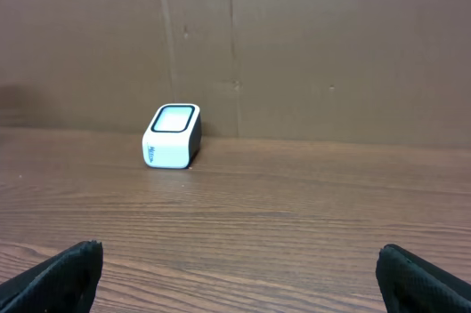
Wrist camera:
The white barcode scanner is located 44.2 centimeters from the end effector's fingertips.
